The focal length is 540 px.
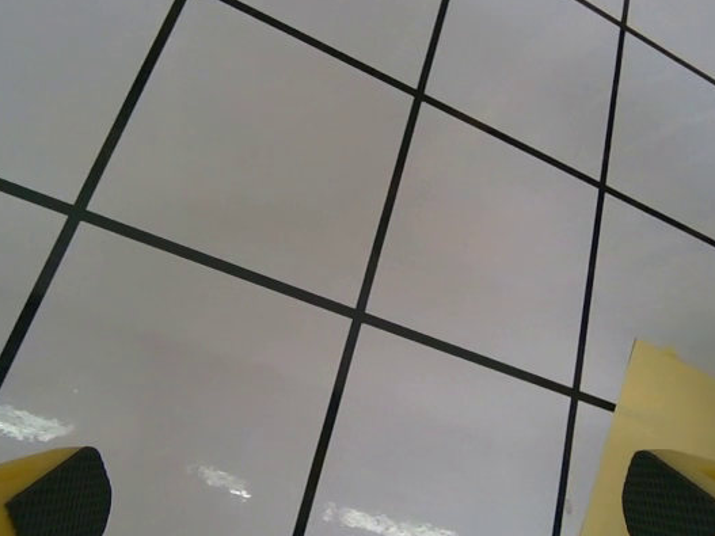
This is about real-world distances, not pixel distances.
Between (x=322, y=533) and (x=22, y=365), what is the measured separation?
4.16 inches

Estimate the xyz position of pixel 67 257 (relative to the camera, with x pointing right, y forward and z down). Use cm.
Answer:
(-9.0, 16.6, -0.3)

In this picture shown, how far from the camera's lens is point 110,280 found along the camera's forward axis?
169 mm

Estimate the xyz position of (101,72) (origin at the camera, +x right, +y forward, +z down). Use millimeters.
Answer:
(-88, 184, -67)

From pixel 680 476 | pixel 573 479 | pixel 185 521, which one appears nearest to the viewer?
pixel 680 476

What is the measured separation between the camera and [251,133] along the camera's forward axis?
0.198m

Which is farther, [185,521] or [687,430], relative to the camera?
[687,430]

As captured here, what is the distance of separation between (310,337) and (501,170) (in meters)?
0.114

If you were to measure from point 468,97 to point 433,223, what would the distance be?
0.065 metres

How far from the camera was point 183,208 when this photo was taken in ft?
0.600

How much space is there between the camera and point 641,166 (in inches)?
10.50

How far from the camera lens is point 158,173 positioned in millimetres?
183

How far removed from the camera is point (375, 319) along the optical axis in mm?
198

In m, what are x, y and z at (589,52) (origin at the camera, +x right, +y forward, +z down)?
(0.118, 0.273, -0.110)

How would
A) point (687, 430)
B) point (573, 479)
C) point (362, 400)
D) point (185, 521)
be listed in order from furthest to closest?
point (687, 430) > point (573, 479) > point (362, 400) > point (185, 521)

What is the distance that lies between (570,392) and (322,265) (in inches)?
4.58

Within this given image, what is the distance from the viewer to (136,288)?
0.171 metres

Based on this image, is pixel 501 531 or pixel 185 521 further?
pixel 501 531

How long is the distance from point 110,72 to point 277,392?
124 mm

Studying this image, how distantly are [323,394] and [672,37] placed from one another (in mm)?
281

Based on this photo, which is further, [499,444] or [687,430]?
[687,430]

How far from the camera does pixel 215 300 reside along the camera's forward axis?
179 mm

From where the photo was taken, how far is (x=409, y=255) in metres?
0.209
